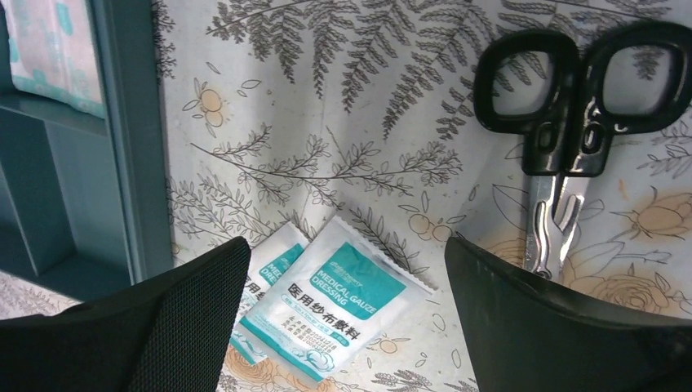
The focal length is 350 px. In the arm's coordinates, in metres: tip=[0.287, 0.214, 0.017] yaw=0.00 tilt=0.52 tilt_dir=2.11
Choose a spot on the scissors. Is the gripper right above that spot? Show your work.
Scissors: pixel (568, 131)
Going straight down, the gripper lands at: (352, 235)
Offset right in the picture ≈ 0.074 m
Offset up in the picture ≈ 0.050 m
Picture right, in the arm's axes = (cos(yaw), sin(yaw)) = (cos(0.00), sin(0.00)) = (1.000, 0.000)
Picture up, in the arm's axes = (-sin(yaw), cos(yaw)) = (0.000, 1.000)
Move = offset right × picture right + offset up × picture up = 0.074 × (1.000, 0.000) + 0.050 × (0.000, 1.000) = (0.074, 0.050) m
Goal = tip + move = (0.287, 0.214) + (0.074, 0.050) = (0.361, 0.264) m
Distance to move = √(0.074² + 0.050²) = 0.089 m
Lined up (within 0.02 m)? 0.089 ≥ 0.02, so no
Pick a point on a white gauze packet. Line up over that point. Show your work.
White gauze packet: pixel (344, 291)
Going straight down, the gripper lands at: (352, 235)
Offset right in the picture ≈ -0.004 m
Offset up in the picture ≈ -0.032 m
Picture right, in the arm's axes = (cos(yaw), sin(yaw)) = (cos(0.00), sin(0.00)) = (1.000, 0.000)
Picture up, in the arm's axes = (-sin(yaw), cos(yaw)) = (0.000, 1.000)
Move = offset right × picture right + offset up × picture up = -0.004 × (1.000, 0.000) + (-0.032) × (0.000, 1.000) = (-0.004, -0.032) m
Goal = tip + move = (0.287, 0.214) + (-0.004, -0.032) = (0.283, 0.182) m
Distance to move = √((-0.004)² + (-0.032)²) = 0.032 m
Lined up to begin with (within 0.02 m)? 0.032 ≥ 0.02, so no
